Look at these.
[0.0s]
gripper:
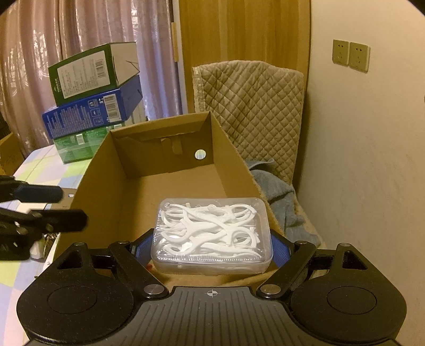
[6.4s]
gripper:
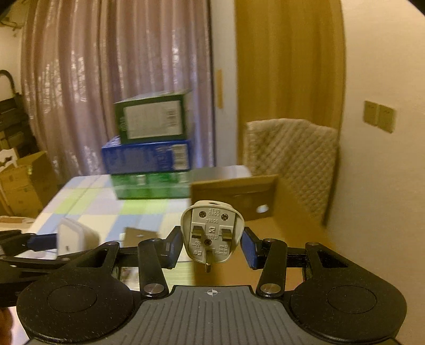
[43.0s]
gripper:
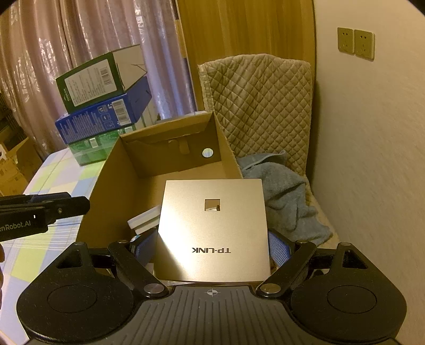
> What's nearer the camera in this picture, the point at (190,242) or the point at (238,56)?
Between the point at (238,56) and the point at (190,242), the nearer to the camera turns out to be the point at (190,242).
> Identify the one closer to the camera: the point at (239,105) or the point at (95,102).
Between the point at (239,105) and the point at (95,102), the one that comes first in depth is the point at (95,102).
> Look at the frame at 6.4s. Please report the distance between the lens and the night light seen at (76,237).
From where the picture was taken, the night light seen at (76,237) is about 0.163 m away.
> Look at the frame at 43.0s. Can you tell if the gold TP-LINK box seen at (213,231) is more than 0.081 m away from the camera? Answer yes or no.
Yes
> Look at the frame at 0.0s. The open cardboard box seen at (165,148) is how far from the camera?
Relative to the camera, the open cardboard box seen at (165,148) sits at a depth of 0.405 m.
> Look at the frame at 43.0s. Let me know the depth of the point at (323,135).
The point at (323,135) has a depth from the camera of 0.736 m.
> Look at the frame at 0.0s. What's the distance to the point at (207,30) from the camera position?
Seen from the camera, the point at (207,30) lies at a depth of 0.520 m.
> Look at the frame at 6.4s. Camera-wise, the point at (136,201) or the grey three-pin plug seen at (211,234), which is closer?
Of the grey three-pin plug seen at (211,234) and the point at (136,201), the one nearer the lens is the grey three-pin plug seen at (211,234).
